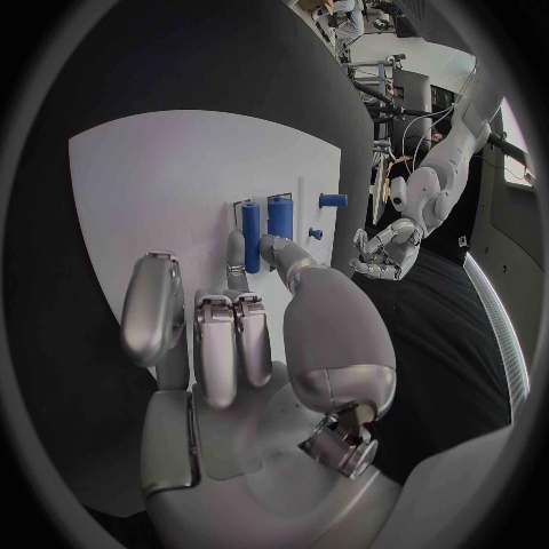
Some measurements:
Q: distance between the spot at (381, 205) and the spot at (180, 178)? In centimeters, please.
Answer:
Around 183.2 centimeters
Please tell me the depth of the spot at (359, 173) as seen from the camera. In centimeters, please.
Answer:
Around 40.9 centimeters
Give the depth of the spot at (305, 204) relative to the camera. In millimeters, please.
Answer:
Around 211 millimeters
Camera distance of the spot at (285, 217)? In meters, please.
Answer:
Around 0.146 meters
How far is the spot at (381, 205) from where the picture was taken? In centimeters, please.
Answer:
Around 132.9 centimeters
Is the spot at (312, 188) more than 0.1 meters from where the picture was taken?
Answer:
Yes
